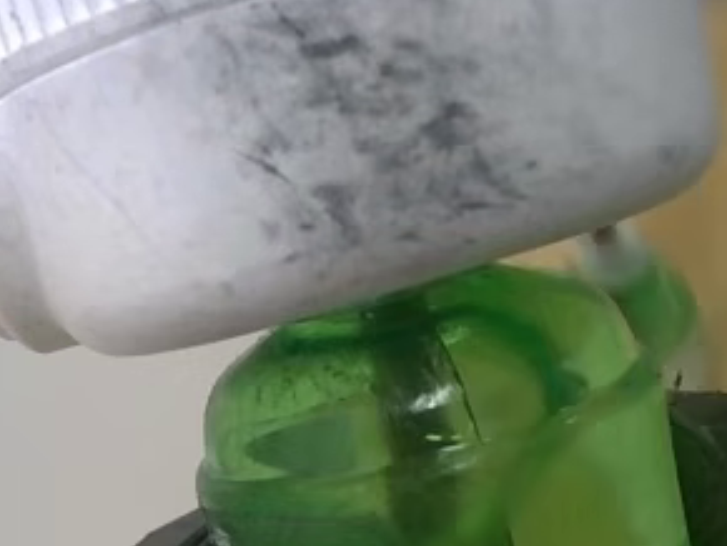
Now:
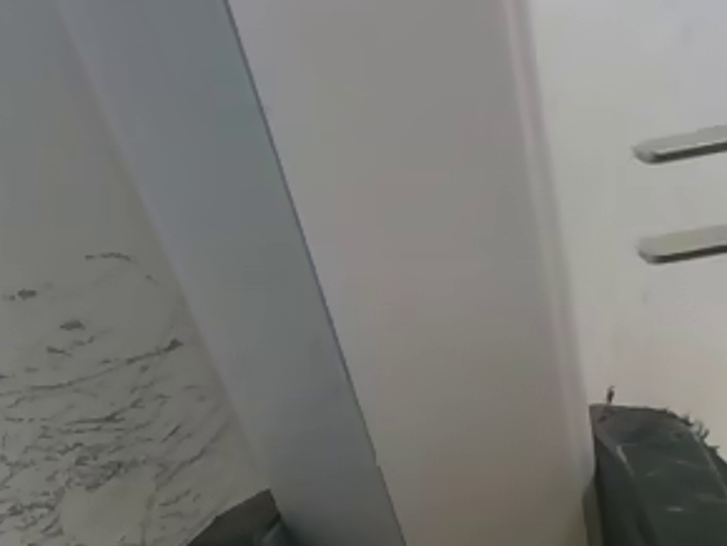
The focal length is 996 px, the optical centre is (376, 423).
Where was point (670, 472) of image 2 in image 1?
on the gripper
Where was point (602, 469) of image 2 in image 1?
on the gripper
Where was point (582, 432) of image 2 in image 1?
moved
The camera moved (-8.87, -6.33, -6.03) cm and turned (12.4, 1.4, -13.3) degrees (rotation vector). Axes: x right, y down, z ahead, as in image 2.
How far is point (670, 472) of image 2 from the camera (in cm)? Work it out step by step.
Match in image 1: it moves with the camera, so can't triangulate
Estimated depth ≈ 7.7 cm
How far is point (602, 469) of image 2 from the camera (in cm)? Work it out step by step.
Match in image 1: it moves with the camera, so can't triangulate
Estimated depth ≈ 8.3 cm
